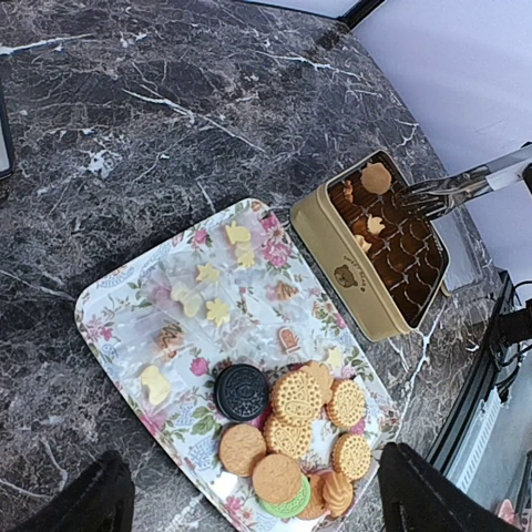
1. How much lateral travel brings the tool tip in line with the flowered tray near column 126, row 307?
92 mm to the left
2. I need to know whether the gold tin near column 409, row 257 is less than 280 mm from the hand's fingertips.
Nope
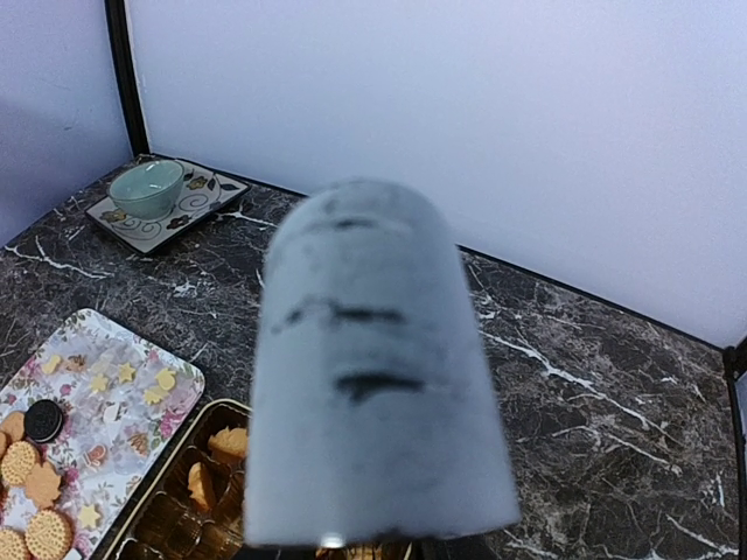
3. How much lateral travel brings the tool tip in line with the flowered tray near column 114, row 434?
231 mm to the left
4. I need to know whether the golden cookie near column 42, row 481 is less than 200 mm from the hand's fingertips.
Nope
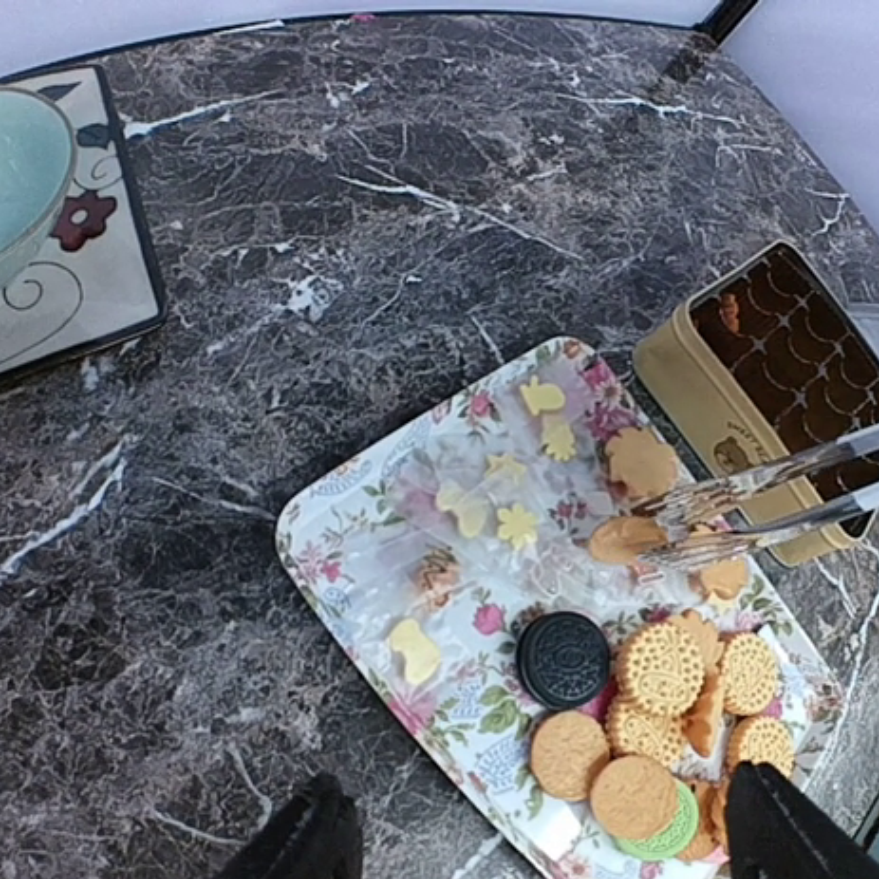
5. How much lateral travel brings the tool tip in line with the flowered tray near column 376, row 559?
70 mm to the left
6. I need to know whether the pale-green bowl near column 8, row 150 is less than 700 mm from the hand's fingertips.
Yep
